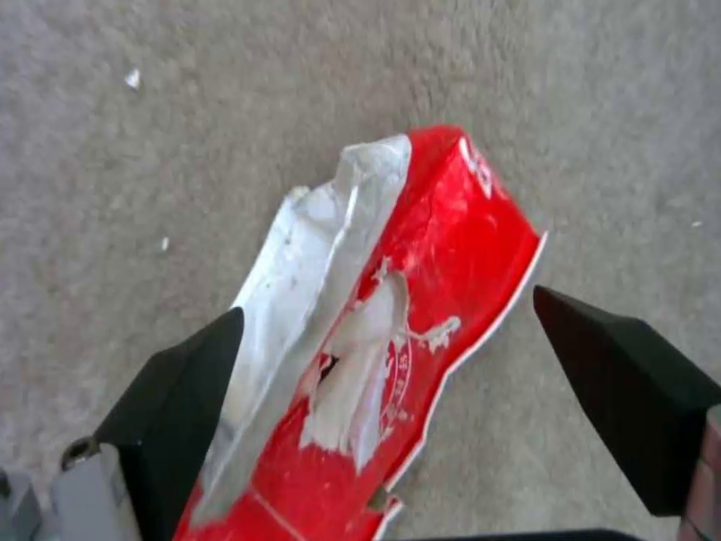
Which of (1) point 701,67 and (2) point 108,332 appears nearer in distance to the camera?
(2) point 108,332

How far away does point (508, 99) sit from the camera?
179 millimetres

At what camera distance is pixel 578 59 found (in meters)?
0.187

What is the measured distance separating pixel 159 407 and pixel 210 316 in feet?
0.236

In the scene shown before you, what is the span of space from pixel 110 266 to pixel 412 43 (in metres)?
0.147

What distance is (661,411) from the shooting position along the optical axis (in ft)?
0.253

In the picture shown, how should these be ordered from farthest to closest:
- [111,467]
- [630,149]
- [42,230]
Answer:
[630,149]
[42,230]
[111,467]

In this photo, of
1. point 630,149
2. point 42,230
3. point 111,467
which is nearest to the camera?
point 111,467

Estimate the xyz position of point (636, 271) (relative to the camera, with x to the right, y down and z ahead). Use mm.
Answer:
(136, 0, 182)

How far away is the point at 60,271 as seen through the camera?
140mm

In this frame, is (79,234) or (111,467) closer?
(111,467)

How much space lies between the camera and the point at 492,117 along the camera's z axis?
0.579ft

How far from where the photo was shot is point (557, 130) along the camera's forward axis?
0.182m

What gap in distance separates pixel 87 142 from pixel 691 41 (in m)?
0.298

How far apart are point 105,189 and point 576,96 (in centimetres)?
21.7

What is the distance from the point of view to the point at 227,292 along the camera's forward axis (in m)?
0.150

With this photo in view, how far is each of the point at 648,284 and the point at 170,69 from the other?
9.24 inches

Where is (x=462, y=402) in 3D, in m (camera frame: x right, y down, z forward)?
(0.045, 0.043, 0.162)

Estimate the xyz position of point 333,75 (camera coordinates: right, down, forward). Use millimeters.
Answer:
(-12, -65, 165)

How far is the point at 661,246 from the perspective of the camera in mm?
186

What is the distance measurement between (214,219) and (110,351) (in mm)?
54

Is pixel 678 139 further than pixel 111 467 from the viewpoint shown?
Yes

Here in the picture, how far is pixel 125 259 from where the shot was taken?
5.68 inches
